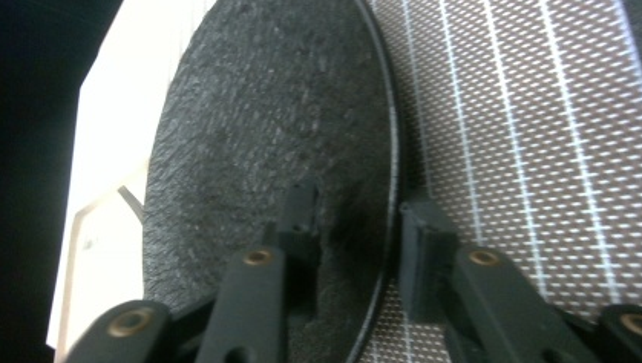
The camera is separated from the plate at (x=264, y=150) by 156 millimeters.
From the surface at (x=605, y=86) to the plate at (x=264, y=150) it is 122 millimeters.
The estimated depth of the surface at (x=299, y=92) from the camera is 126 millimeters.
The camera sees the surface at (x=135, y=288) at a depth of 294 millimeters.
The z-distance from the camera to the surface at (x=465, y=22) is 102 millimeters.
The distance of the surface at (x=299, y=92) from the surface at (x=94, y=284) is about 410 millimeters.
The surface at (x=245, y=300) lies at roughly 58 millimeters from the camera.
